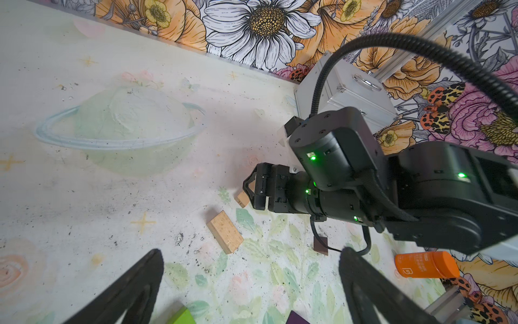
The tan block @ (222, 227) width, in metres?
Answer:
0.036
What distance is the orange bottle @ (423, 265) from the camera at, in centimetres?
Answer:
43.9
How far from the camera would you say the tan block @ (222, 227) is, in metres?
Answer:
0.302
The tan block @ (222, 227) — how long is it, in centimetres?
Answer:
5.9
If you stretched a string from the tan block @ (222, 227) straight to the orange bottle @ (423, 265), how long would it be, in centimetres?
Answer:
50.2
